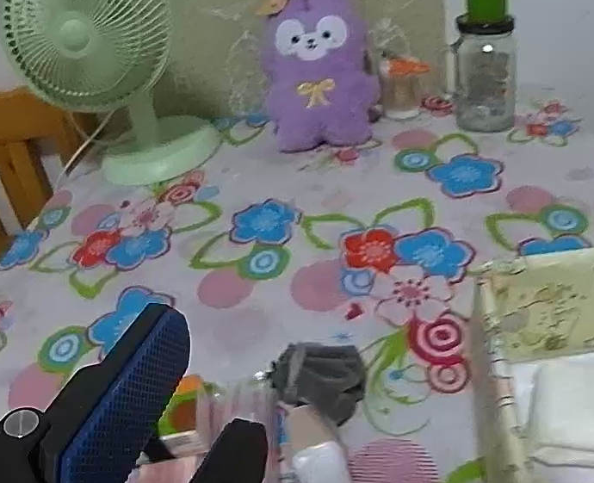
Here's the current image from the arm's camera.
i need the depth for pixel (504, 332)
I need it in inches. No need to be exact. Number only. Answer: 12
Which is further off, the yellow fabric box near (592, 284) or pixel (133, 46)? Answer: pixel (133, 46)
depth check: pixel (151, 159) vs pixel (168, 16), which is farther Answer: pixel (151, 159)
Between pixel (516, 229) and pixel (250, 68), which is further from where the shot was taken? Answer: pixel (250, 68)
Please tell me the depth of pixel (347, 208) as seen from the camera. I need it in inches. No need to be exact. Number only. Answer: 21
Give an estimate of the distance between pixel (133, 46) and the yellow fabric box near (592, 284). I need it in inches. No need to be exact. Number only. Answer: 19
